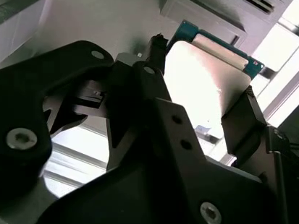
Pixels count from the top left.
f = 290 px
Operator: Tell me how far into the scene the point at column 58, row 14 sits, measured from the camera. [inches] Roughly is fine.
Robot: About 8 inches
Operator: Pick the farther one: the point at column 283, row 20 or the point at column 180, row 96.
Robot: The point at column 283, row 20
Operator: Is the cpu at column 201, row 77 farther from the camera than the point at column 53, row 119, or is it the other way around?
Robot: The cpu at column 201, row 77
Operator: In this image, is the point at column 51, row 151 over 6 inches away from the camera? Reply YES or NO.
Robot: NO
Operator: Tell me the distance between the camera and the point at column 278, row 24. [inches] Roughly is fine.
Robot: About 8 inches
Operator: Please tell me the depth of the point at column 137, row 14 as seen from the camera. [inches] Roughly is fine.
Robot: About 8 inches
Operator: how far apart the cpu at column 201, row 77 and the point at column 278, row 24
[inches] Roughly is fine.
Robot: About 4 inches
